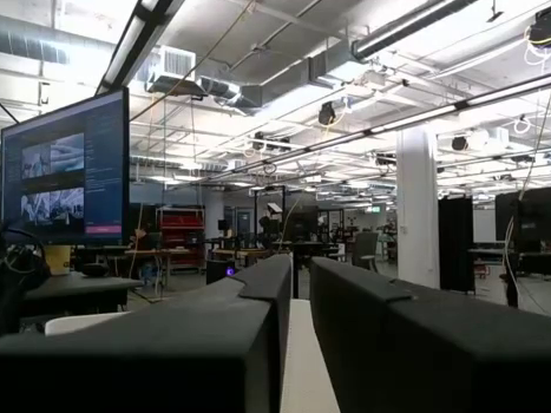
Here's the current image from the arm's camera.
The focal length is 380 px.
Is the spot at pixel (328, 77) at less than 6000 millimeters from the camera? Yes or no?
Yes.
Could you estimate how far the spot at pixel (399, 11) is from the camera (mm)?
It's roughly 3685 millimeters from the lens.
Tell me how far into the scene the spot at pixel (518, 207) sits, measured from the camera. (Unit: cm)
313.4 centimeters.
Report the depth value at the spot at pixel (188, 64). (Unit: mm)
4053 millimeters.
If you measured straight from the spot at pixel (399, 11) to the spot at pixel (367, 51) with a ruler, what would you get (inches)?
My estimate is 18.3 inches.
